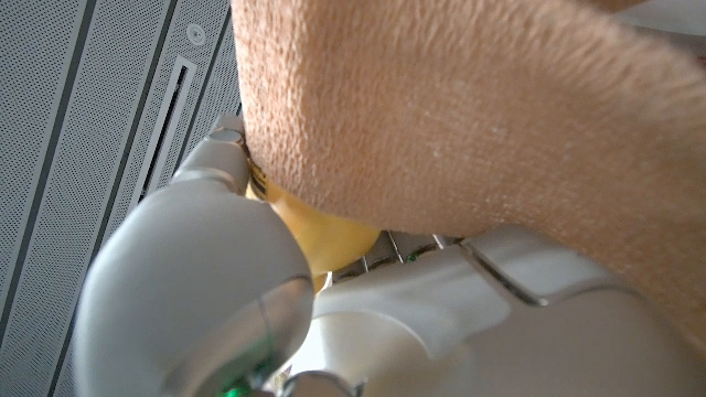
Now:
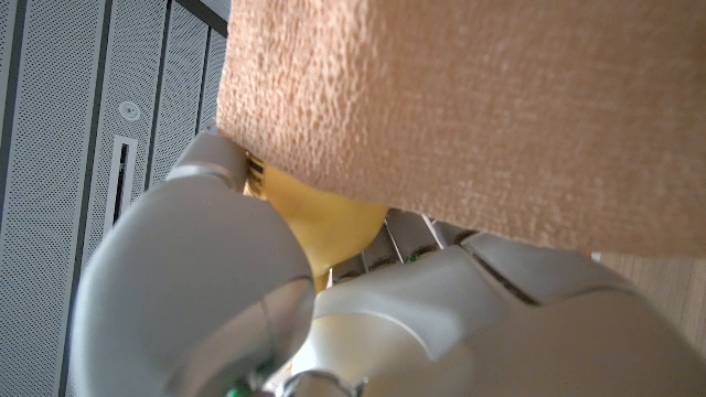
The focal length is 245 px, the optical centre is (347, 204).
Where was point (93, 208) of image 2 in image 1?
[145, 120]
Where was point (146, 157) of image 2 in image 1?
[201, 84]
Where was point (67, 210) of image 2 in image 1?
[123, 114]
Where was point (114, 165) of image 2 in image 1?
[171, 84]
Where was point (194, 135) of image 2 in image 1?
hidden
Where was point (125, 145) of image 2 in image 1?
[185, 67]
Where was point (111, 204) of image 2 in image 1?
[161, 121]
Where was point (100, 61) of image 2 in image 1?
out of view
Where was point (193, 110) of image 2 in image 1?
hidden
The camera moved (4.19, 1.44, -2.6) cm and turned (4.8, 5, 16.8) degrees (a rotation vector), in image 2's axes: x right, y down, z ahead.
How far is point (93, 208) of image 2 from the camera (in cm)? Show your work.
Match in image 1: (145, 120)
Lens distortion: small
Without the rotation = (145, 120) rotated by (-4.8, -5, -16.8) degrees = (96, 205)
Disparity in x = 96 - 93 = 3 px, too small to triangulate
Depth by eye ≈ 98.4 cm
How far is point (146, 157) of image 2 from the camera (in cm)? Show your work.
Match in image 1: (201, 84)
Lens distortion: small, but non-square pixels can throw off triangulation
Depth by eye ≈ 112.0 cm
